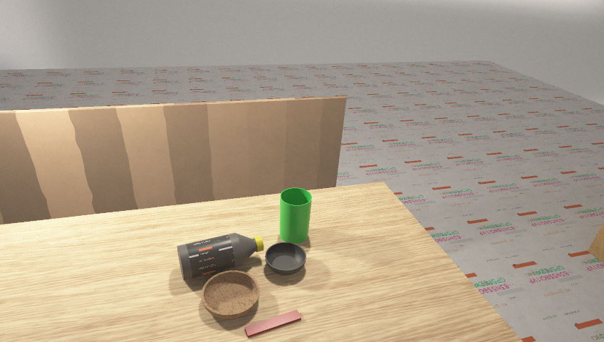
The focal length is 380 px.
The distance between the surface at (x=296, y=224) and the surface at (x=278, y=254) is 7.1 centimetres.
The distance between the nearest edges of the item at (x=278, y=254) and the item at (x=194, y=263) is 0.6 centimetres.
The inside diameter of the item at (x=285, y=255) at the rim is 7.7 centimetres.
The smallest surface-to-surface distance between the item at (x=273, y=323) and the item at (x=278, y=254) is 7.4 centimetres.
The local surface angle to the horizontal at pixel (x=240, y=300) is 0 deg.
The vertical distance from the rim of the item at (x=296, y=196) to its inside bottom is 9.8 centimetres.
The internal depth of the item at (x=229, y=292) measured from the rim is 2.0 centimetres.
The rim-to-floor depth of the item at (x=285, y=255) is 2.4 centimetres.
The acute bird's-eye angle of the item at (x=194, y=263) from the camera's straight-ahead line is 64 deg.
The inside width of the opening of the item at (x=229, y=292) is 9.3 centimetres.
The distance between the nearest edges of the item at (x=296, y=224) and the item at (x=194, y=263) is 6.0 centimetres.
